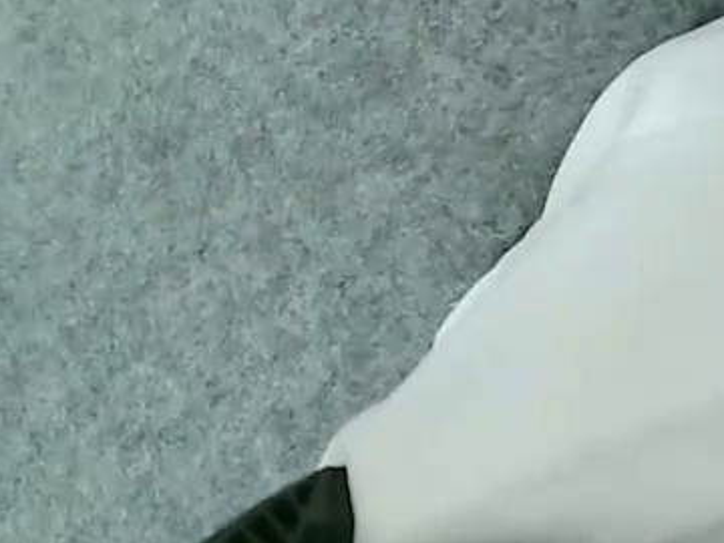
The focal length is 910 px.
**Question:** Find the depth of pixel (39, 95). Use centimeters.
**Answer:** 25.3 cm

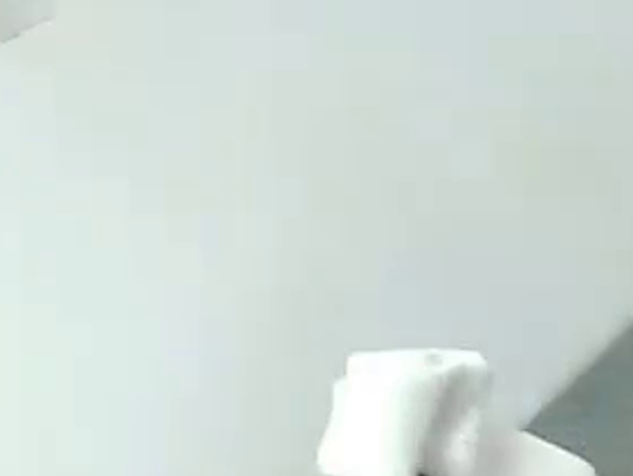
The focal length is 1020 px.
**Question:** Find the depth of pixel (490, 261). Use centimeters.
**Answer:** 61.2 cm

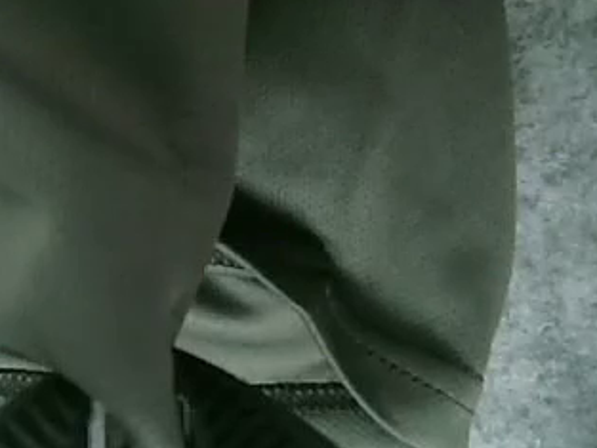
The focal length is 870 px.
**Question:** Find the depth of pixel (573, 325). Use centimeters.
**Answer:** 19.7 cm

